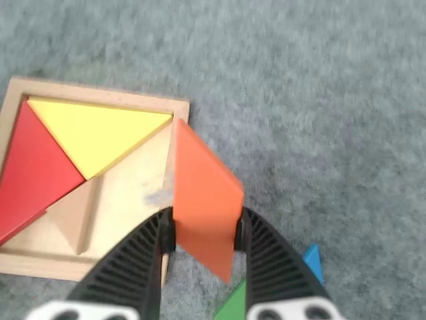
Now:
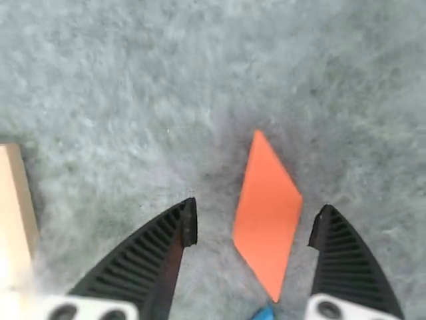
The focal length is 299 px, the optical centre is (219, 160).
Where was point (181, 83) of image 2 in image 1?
[289, 100]
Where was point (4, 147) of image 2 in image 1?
[187, 103]
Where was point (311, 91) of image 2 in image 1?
[360, 123]
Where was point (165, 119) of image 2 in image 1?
[275, 116]
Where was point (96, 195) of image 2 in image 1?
[225, 148]
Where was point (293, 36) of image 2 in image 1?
[353, 92]
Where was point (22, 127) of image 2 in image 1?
[193, 99]
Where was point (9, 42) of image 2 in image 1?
[201, 54]
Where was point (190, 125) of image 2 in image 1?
[289, 123]
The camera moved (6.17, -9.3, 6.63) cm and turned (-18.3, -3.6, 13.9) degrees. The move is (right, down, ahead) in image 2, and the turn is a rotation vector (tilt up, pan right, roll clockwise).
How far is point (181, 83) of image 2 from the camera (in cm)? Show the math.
Same point in image 1: (289, 100)
Lens distortion: small
Corrected for the turn = (289, 100) rotated by (18.3, 3.6, -13.9) degrees = (288, -32)
Disparity in y = -32 - 83 = -115 px
Pixels from centre = -32 - 160 = -192 px
Depth = (focal length * move down - pixels from centre * move ahead) / disparity = (299 * (-9.3) - (-192) * 6.63) / (-115) = (-2780.7 - (-1272.96)) / (-115) = -1507.74 / (-115) = 13.1 cm
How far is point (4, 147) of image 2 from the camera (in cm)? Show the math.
Same point in image 1: (187, 103)
Lens distortion: small
Corrected for the turn = (187, 103) rotated by (18.3, 3.6, -13.9) degrees = (177, 4)
Disparity in x = 177 - 4 = 173 px
Pixels from centre = 177 - 219 = -42 px
Depth = (focal length * move right - pixels from centre * move ahead) / disparity = (299 * 6.17 - (-42) * 6.63) / 173 = (1844.83 - (-278.46)) / 173 = 2123.29 / 173 = 12.3 cm
